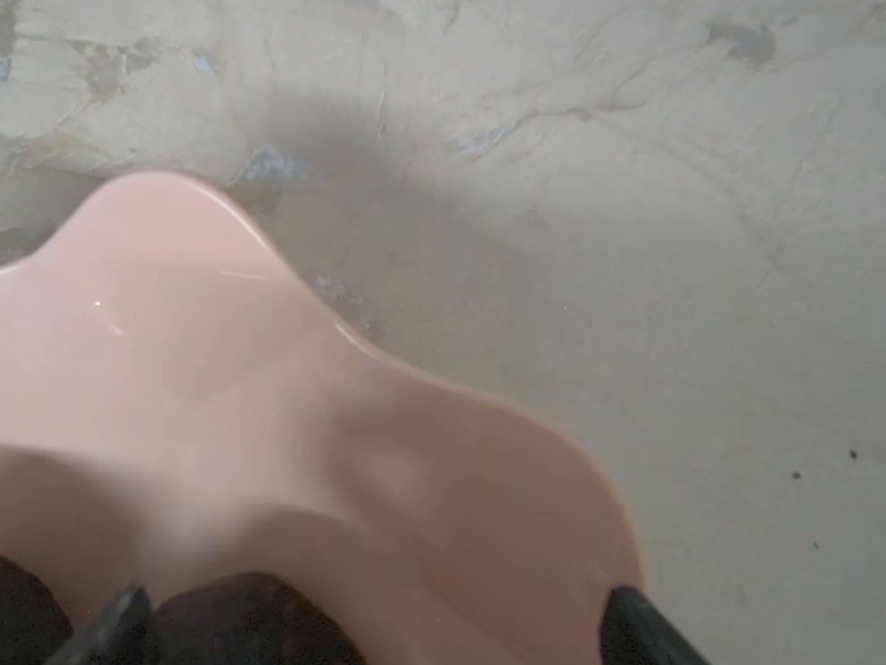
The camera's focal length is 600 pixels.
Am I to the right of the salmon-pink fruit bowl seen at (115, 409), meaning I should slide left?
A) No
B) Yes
B

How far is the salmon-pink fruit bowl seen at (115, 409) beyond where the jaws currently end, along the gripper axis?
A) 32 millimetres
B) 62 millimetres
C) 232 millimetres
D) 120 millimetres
B

